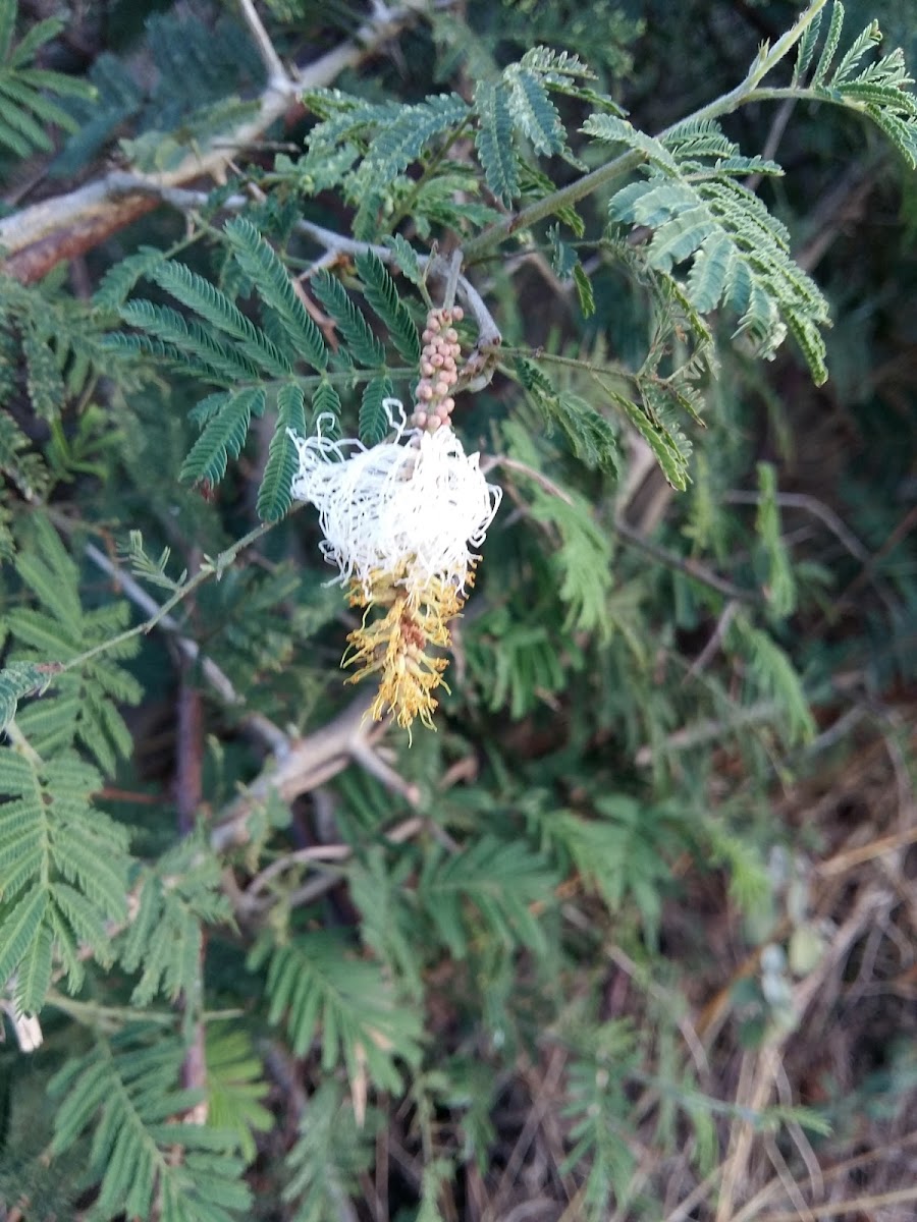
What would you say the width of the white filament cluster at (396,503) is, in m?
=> 0.03 m
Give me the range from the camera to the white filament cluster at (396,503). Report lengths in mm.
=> 194 mm
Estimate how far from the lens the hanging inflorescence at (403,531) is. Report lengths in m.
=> 0.20 m
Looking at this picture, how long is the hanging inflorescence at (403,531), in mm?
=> 60 mm
